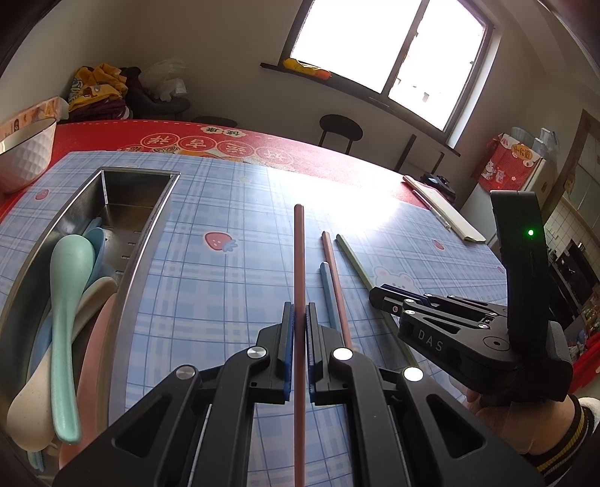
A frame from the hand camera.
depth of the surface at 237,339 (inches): 5
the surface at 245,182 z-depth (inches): 11
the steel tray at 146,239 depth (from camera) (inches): 5
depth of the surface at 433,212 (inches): 19
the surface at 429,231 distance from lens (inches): 15
